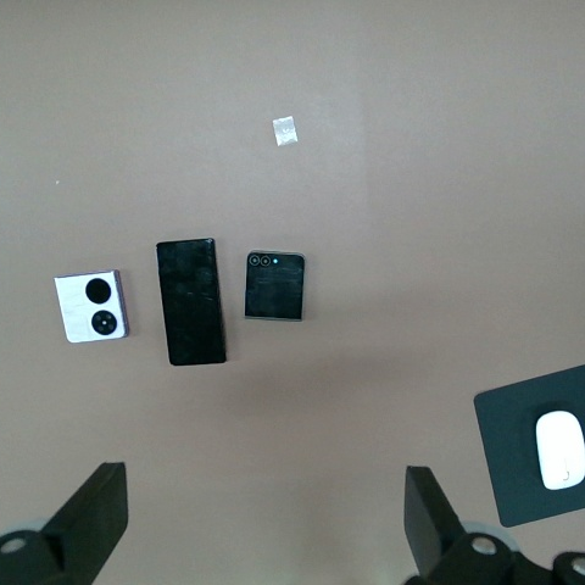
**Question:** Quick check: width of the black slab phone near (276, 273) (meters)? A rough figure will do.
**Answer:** 0.07 m

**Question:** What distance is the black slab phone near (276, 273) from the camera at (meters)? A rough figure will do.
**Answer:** 0.58 m

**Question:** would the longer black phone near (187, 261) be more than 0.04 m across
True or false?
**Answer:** true

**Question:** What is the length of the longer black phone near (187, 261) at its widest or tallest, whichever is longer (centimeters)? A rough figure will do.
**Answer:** 15 cm

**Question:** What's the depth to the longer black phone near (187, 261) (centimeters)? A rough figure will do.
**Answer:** 57 cm

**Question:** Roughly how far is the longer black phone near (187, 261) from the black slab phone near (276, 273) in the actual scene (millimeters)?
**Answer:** 109 mm

